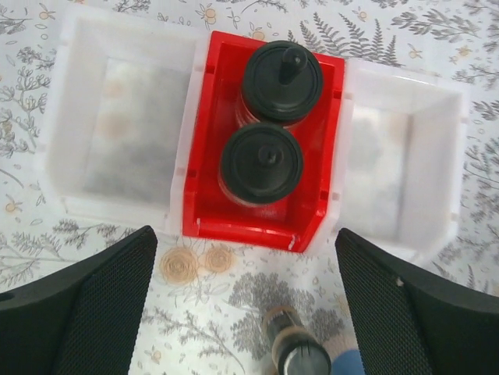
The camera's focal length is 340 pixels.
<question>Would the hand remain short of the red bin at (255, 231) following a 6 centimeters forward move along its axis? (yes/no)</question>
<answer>yes</answer>
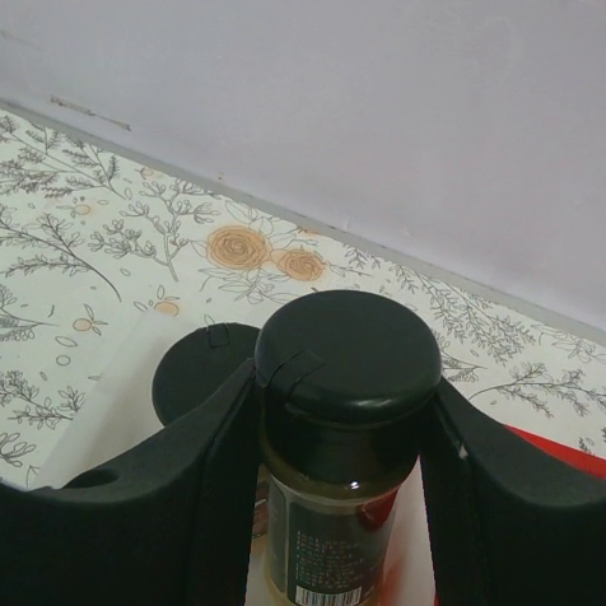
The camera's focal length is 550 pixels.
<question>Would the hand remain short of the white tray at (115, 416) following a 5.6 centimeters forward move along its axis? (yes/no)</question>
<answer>no</answer>
